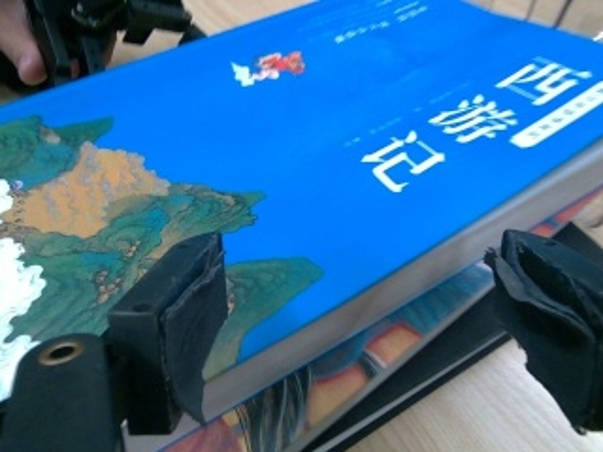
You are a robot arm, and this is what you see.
Give me the range from the camera to the spot at pixel column 129, row 221. Round it. Answer in a sentence.
The depth of the spot at pixel column 129, row 221 is 15 cm.
Work out how far the spot at pixel column 112, row 129 is from the camera's viewpoint. Round it. Answer in a sentence.
Measured from the camera, the spot at pixel column 112, row 129 is 19 cm away.
Give me the depth of the book seen at column 379, row 121. Round it. Answer in a sentence.
In this image, the depth of the book seen at column 379, row 121 is roughly 18 cm.
distance from camera to the spot at pixel column 358, row 36? Round it. Answer in a sentence.
The distance from the camera to the spot at pixel column 358, row 36 is 23 cm.
The spot at pixel column 53, row 294 vs the spot at pixel column 183, row 258: is the first one nearer the camera?
No.
how far the spot at pixel column 183, row 258 from the book seen at column 379, row 121
Round it. Answer in a sentence.
Between the spot at pixel column 183, row 258 and the book seen at column 379, row 121, the distance is 12 cm.
how far is the spot at pixel column 53, row 294 from the spot at pixel column 144, row 358 in real life
Round it. Answer in a sentence.
The vector from the spot at pixel column 144, row 358 to the spot at pixel column 53, row 294 has a length of 8 cm.
What distance is there between the spot at pixel column 112, row 129 and the spot at pixel column 129, row 221? Round it. Answer in a sentence.
In the real scene, the spot at pixel column 112, row 129 and the spot at pixel column 129, row 221 are separated by 6 cm, point to point.
